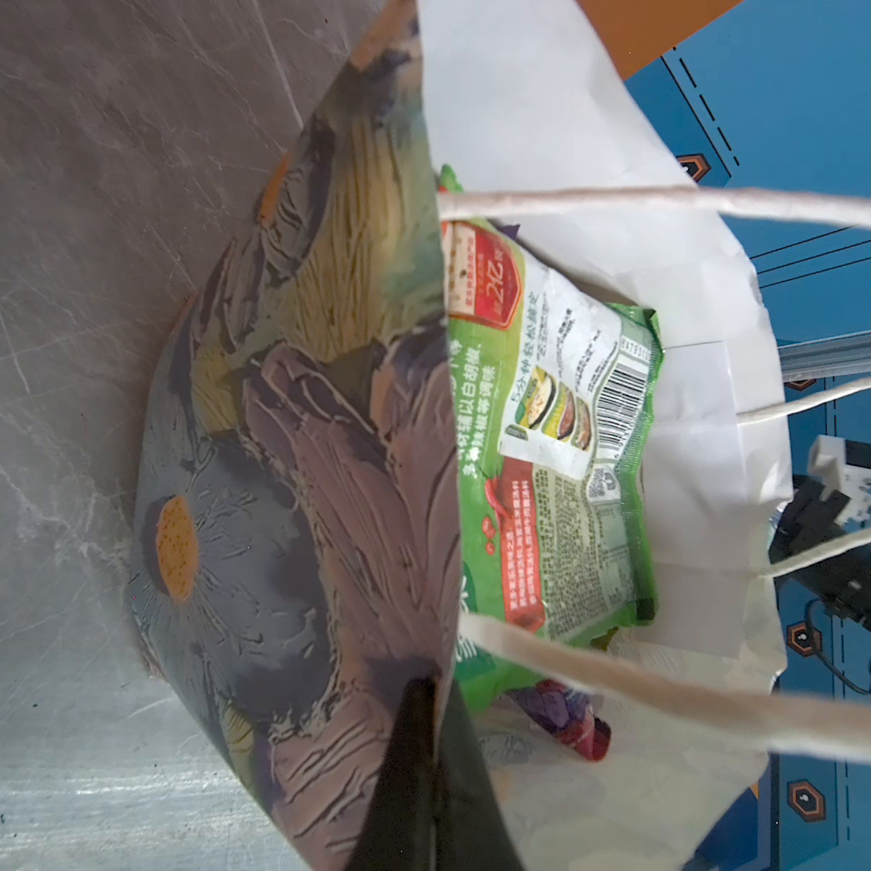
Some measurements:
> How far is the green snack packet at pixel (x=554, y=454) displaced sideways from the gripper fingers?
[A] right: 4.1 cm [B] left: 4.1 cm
A
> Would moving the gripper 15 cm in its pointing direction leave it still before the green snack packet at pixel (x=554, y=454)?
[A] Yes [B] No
B
